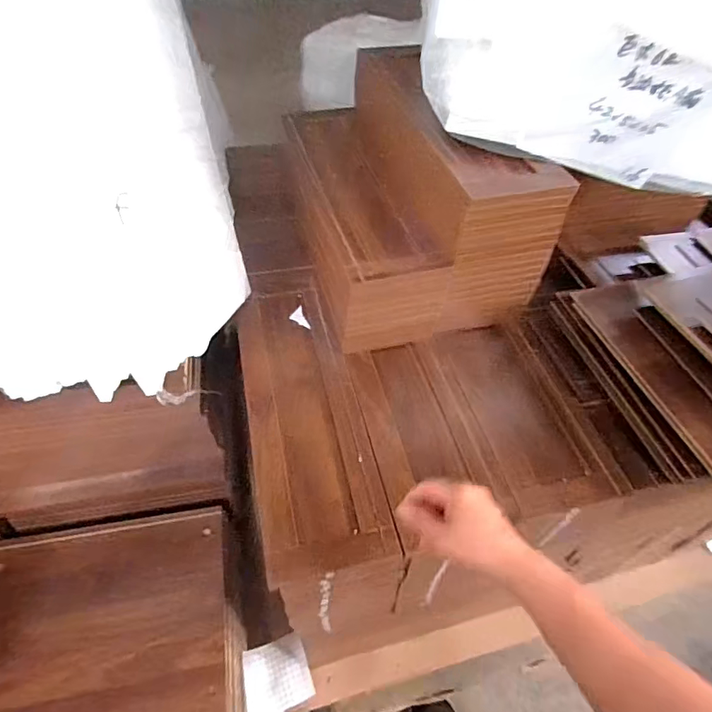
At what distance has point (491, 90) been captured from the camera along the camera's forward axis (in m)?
0.659

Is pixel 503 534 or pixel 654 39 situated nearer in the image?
pixel 503 534

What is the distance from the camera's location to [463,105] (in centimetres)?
68.2

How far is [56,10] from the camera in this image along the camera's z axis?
0.615 m

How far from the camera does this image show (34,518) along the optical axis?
3.138 ft

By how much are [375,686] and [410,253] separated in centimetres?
88.4

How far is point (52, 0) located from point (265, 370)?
553 millimetres

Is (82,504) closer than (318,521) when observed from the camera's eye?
No

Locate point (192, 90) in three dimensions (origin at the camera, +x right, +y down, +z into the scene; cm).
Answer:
(-24.2, -39.2, 71.5)

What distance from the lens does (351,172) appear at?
94.1cm

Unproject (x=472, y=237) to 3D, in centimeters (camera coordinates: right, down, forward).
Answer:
(16.8, -17.1, 70.0)

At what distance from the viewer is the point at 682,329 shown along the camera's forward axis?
0.657 meters

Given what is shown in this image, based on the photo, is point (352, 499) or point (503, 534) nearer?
point (503, 534)

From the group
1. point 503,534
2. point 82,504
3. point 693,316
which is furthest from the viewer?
point 82,504

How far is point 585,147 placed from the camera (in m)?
0.687

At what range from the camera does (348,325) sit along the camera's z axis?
29.95 inches

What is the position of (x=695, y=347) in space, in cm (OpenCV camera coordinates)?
(45.1, -1.1, 64.3)

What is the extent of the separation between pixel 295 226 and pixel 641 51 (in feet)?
2.257

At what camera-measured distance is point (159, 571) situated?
92.1cm

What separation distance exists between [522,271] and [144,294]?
0.574m

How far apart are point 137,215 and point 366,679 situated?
0.979 meters

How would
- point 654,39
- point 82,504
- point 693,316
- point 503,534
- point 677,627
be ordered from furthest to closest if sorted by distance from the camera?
point 677,627 > point 82,504 > point 693,316 > point 654,39 > point 503,534

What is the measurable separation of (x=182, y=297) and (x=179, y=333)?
0.185 ft
